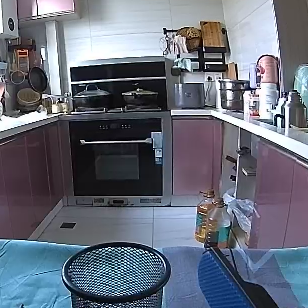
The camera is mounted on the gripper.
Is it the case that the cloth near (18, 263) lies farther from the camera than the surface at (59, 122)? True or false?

False

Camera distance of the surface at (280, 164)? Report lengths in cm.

About 108.2 centimetres

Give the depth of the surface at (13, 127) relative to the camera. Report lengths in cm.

About 154.1 centimetres

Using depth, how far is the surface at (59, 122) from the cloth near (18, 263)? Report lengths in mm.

About 2131 millimetres

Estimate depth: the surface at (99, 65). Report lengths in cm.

About 271.6 centimetres

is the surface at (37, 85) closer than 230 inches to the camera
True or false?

True

